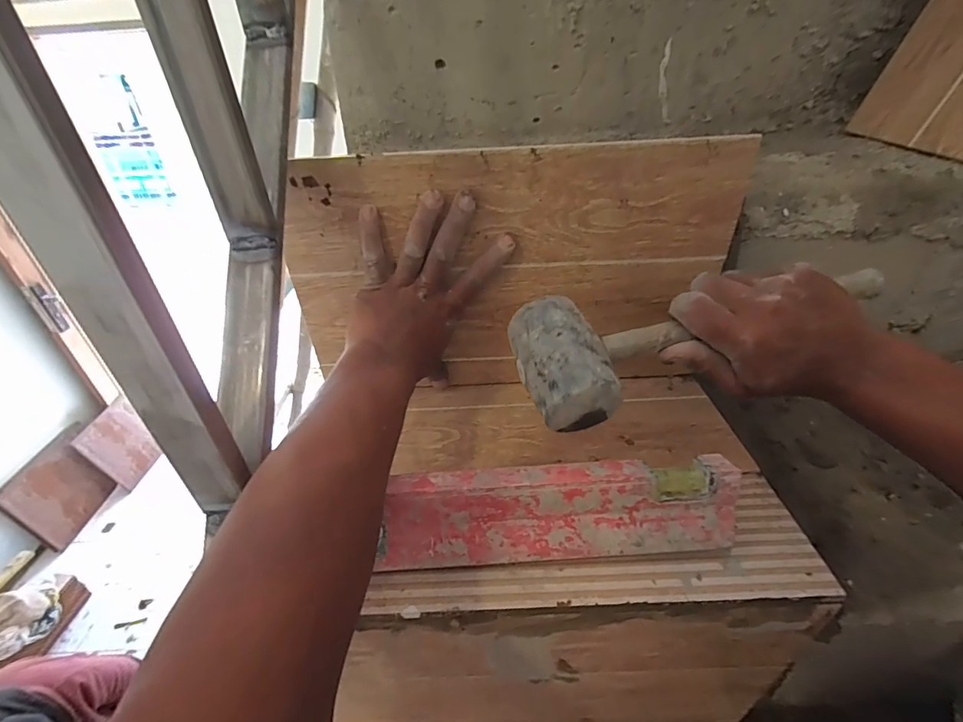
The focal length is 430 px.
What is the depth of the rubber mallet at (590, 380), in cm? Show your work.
Edges: (506, 328), (876, 295)
Actual size ≈ 27.5 cm
Apparent size = √((876 - 506)² + (328 - 295)²) = 371 px
Distance from the camera = focal length × actual size / apparent size = 430 × 27.5 / 371 = 31.9 cm
